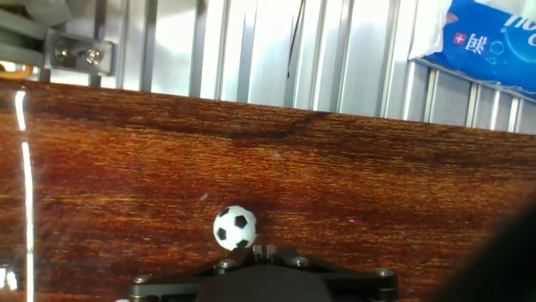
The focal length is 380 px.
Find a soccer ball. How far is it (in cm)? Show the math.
Position in the image: (235, 221)
Edge pixels: (213, 227), (255, 227)
Size in pixels = 255 - 213 = 42 px
True size ≈ 3.3 cm
Depth = focal length * true size / size in pixels = 380 * 3.3 / 42 = 29.9 cm
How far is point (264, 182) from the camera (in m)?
0.32
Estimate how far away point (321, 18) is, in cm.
31.9
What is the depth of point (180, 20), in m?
0.31
